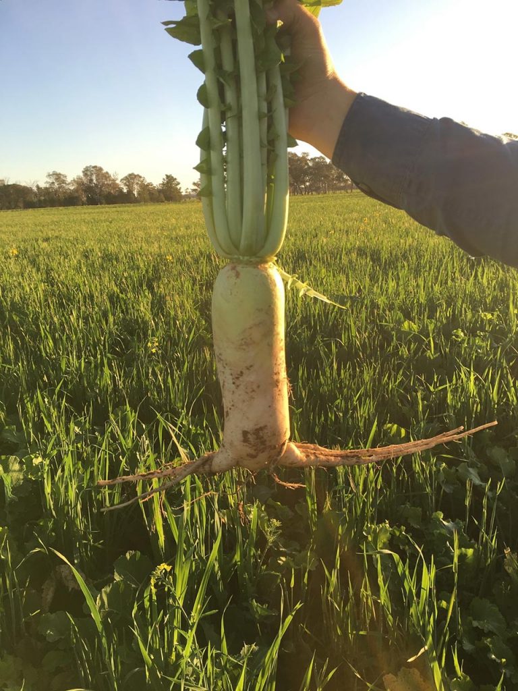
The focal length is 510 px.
Give the depth of the white radish root at column 263, row 389 relative to the camera. I need it in inches.
19.9 inches
